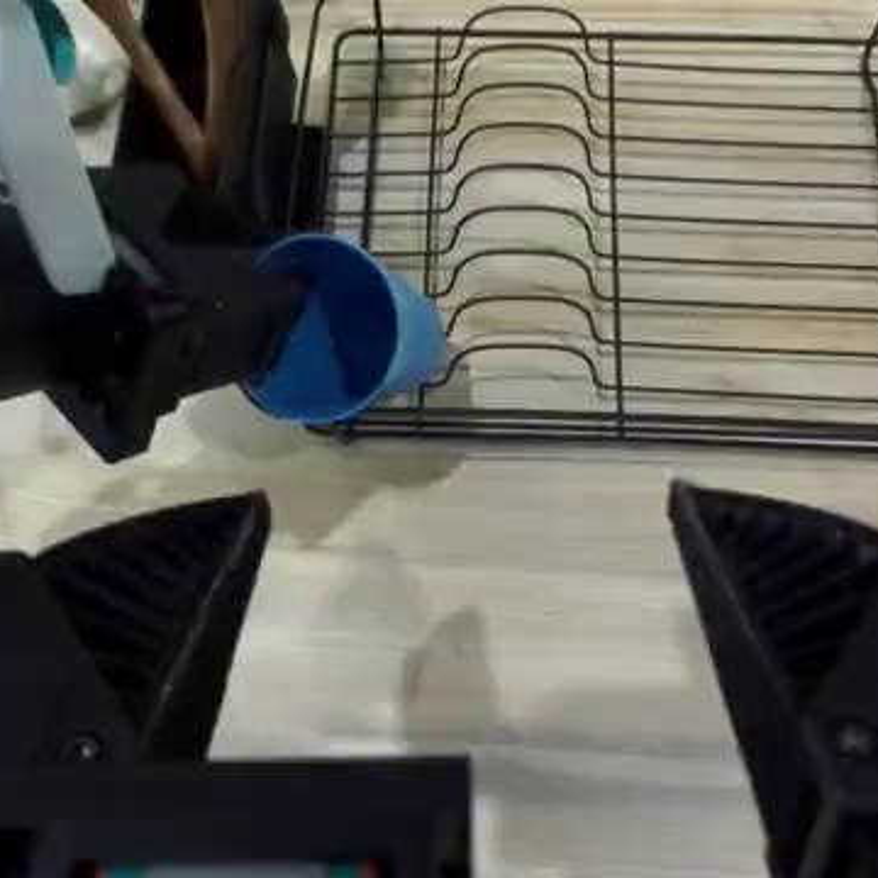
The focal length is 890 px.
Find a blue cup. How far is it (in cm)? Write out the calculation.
Pixel: (362, 352)
Edge pixels: (338, 419), (359, 248)
Span in pixels = sqrt((359 - 338)**2 + (419 - 248)**2) = 172 px
True span ~ 7.3 cm
Depth = focal length * true span / span in pixels = 890 * 7.3 / 172 = 37.8 cm
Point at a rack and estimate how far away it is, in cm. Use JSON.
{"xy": [698, 228], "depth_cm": 53.1}
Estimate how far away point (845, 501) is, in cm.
47.7
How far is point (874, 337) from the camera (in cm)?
50.7
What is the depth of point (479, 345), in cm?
50.9
